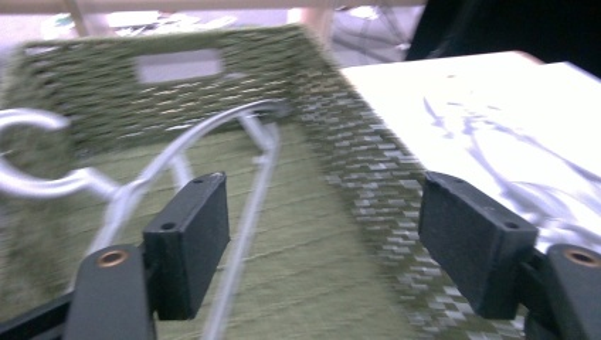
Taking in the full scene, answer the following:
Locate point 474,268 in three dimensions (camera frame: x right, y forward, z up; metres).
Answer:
(0.043, 0.076, -0.024)

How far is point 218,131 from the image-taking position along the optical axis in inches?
14.69

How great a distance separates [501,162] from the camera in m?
0.40

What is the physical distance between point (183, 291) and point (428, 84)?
1.761ft

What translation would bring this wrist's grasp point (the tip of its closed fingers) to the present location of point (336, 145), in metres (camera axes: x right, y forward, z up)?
(0.025, 0.184, 0.032)

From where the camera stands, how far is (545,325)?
0.197 feet

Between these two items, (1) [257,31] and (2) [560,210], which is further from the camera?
(2) [560,210]

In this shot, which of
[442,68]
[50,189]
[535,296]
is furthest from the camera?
[442,68]

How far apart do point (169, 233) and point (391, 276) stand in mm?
220

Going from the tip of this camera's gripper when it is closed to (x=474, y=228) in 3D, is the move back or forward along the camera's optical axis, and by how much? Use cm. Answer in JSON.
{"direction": "back", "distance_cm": 3.8}

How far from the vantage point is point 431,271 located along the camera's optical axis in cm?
20.3

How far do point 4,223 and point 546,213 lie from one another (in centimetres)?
48.6

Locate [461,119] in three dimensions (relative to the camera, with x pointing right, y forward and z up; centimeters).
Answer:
(23.8, 45.4, 7.5)

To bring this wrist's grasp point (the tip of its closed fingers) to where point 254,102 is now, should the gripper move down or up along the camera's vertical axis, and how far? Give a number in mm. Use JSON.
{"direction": "up", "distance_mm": 85}

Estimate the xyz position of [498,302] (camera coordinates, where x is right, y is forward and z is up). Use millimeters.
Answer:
(46, 71, -31)

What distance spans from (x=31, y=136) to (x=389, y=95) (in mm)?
434

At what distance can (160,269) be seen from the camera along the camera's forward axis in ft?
0.22

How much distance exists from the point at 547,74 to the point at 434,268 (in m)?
0.60

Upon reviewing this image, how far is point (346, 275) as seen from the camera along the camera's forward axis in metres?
0.26

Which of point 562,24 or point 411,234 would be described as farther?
point 562,24

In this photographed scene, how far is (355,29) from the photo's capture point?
2.27 meters

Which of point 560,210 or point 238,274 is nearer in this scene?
point 238,274

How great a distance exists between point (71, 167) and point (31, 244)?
117 millimetres

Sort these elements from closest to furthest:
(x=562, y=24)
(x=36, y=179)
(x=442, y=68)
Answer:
(x=36, y=179), (x=442, y=68), (x=562, y=24)

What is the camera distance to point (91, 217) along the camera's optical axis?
0.28 meters

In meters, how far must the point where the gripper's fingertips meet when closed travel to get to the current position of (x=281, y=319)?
0.16

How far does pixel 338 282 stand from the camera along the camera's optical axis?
0.848 feet
